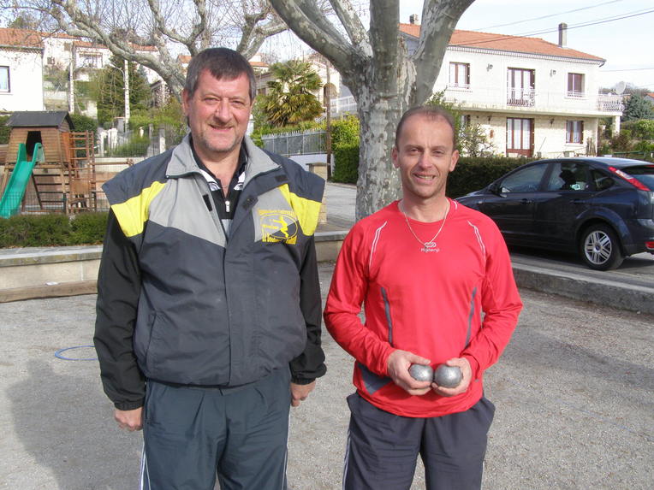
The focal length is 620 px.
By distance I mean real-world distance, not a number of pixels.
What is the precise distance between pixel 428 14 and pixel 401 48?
26.9 inches

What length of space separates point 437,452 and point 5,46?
66.3 ft

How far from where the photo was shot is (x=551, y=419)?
4.19m

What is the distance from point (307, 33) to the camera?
7.16m

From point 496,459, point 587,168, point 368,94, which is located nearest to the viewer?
point 496,459

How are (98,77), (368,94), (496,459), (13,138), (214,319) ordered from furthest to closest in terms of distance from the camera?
1. (98,77)
2. (13,138)
3. (368,94)
4. (496,459)
5. (214,319)

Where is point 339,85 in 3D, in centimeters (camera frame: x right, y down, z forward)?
(107, -1370, 5328)

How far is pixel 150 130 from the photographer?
35.1 meters

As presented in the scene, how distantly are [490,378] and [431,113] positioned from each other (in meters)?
3.26

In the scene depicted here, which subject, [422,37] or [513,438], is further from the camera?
[422,37]

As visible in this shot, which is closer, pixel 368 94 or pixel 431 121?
pixel 431 121

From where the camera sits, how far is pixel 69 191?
58.6ft

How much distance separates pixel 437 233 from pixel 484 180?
52.1 feet

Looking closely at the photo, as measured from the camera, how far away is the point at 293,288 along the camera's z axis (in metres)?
2.34

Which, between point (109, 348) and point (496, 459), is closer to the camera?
point (109, 348)

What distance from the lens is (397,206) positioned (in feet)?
7.97

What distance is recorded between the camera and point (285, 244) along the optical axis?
2303mm

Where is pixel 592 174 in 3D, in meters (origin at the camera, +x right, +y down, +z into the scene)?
(3.97, -1.06, 9.26)

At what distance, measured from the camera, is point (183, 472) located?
2141mm

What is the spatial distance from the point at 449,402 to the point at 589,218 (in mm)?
7678

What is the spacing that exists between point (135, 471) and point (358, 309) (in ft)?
6.45

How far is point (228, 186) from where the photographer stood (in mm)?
2301

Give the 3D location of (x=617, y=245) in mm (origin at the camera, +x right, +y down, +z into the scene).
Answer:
(4076, 0, 8685)
